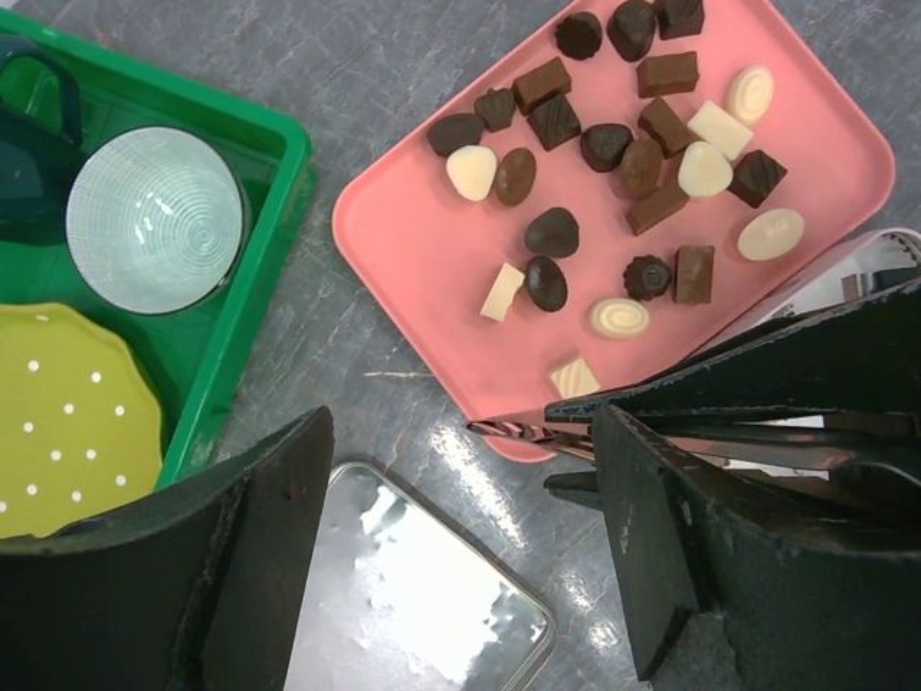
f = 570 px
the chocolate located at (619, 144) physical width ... 31 millimeters
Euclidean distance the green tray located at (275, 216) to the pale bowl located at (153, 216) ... 98 millimeters
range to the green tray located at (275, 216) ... 321 millimeters
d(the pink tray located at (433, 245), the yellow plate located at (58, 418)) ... 287 millimeters
